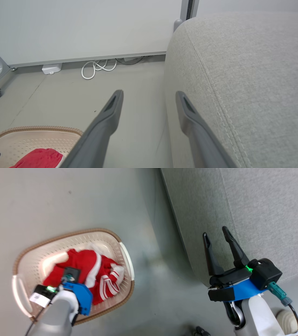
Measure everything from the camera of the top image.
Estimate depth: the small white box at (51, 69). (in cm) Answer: I'd say 75.5 centimetres.
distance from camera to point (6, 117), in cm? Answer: 55.8 centimetres from the camera.
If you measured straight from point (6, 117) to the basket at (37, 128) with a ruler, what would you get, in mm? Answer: Roughly 408 millimetres.
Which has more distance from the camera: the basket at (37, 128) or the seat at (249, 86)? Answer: The basket is the farther one.
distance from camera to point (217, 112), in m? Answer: 0.156 metres from the camera.
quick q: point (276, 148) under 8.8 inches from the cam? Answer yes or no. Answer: Yes.
